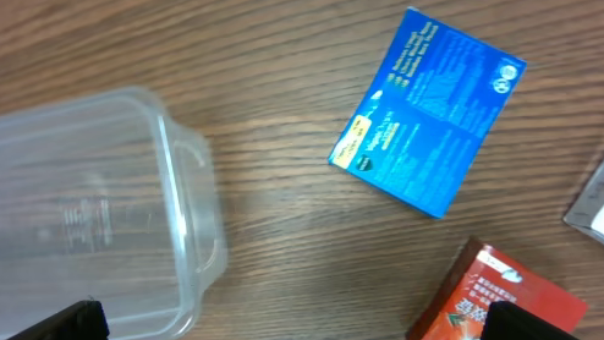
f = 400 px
camera-to-pixel x=358, y=33 distance: 29 cm
distance camera to pixel x=473, y=159: 25 cm
distance camera to pixel x=591, y=316: 27 cm
